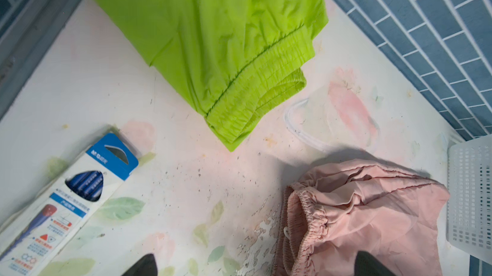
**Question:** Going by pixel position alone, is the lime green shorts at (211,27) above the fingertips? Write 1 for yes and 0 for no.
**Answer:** 1

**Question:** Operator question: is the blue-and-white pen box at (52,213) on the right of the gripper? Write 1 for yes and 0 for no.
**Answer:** 0

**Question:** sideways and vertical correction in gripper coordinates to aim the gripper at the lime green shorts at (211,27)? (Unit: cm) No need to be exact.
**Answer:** left by 5 cm, up by 10 cm

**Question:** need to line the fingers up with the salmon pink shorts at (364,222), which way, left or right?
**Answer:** right

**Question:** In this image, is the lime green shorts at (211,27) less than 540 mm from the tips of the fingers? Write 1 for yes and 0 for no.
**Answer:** 1

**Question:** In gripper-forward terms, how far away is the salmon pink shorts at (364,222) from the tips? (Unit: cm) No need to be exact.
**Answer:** 18 cm

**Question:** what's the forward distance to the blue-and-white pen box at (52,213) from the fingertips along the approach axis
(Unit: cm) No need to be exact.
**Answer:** 9 cm

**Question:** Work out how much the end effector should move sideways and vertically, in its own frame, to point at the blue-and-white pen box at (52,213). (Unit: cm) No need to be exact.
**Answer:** left by 20 cm, down by 6 cm

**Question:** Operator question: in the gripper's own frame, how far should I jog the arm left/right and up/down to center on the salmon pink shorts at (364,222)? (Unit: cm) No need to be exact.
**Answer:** right by 18 cm, down by 16 cm

